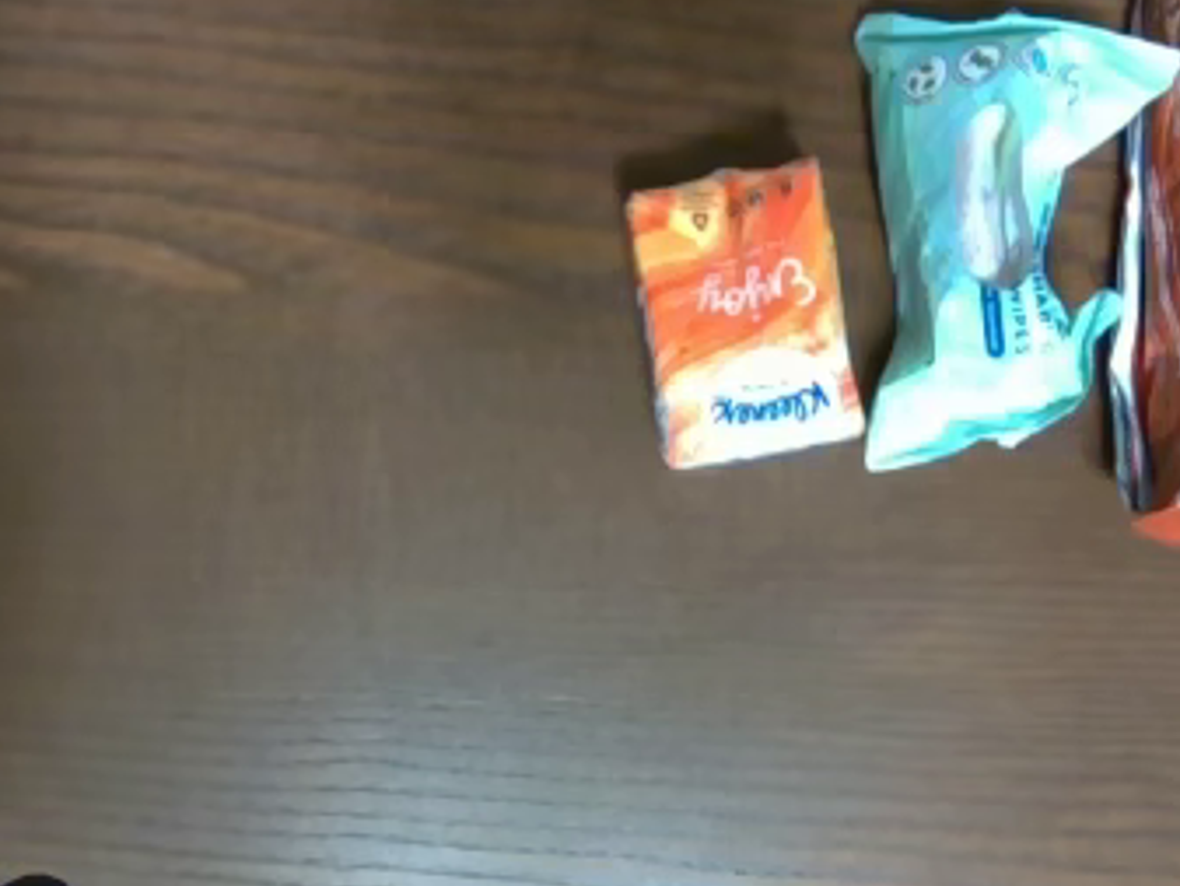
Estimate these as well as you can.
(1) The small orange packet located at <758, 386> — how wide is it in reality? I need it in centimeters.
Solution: 4.9 cm
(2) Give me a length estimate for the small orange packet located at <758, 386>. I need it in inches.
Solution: 2.9 in
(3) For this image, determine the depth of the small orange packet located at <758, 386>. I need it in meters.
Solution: 0.290 m
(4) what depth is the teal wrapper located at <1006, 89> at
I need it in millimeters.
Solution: 284 mm
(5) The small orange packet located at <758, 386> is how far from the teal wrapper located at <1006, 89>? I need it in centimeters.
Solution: 9.7 cm
